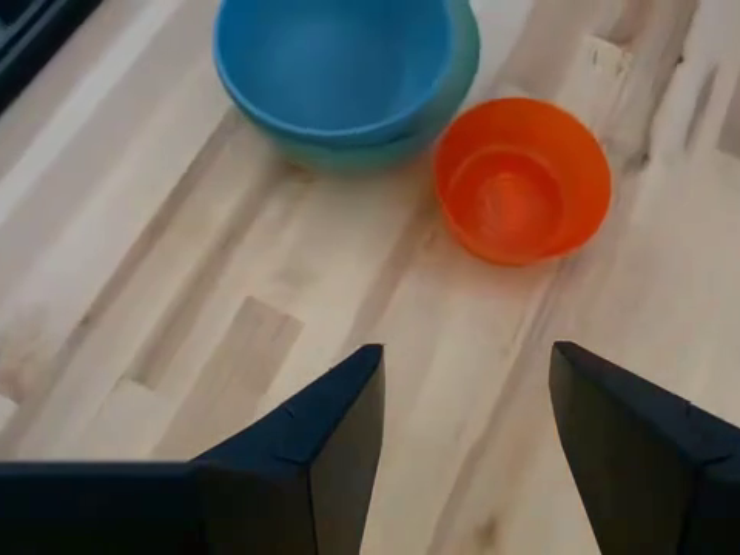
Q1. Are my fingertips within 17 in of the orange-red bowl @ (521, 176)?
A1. Yes

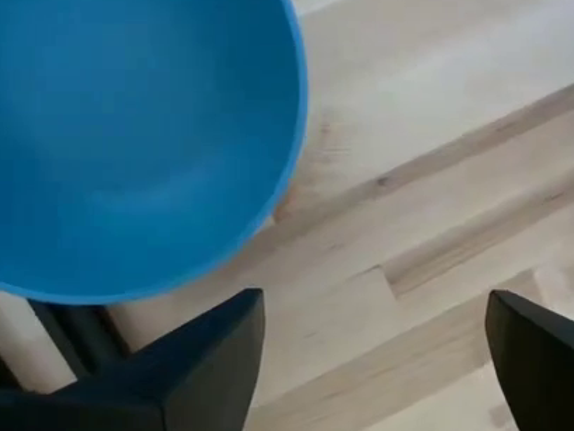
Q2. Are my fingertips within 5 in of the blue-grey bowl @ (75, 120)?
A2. No

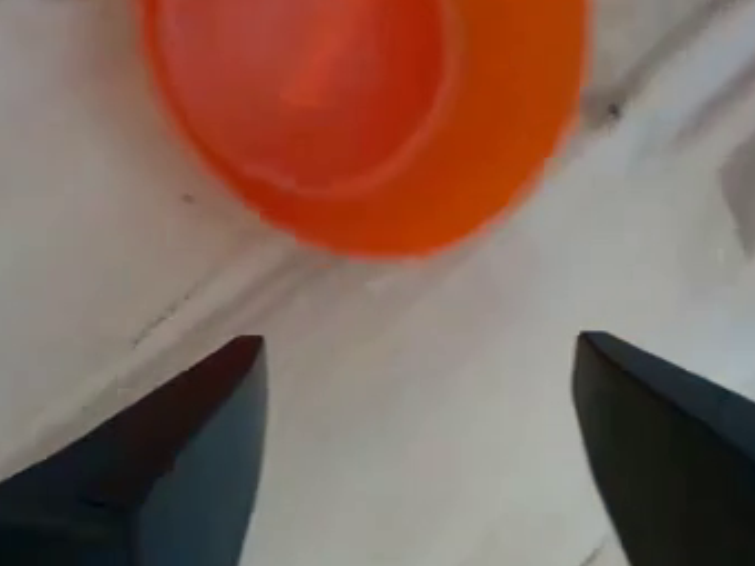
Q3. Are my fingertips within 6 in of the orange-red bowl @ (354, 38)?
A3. Yes

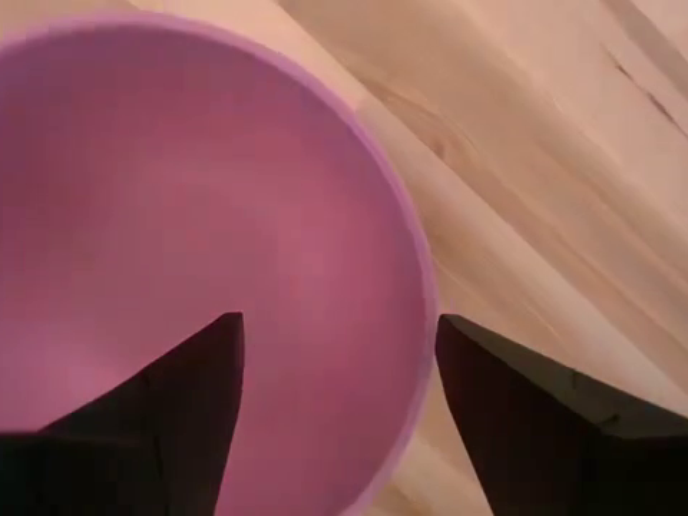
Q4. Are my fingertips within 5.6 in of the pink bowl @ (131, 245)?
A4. Yes

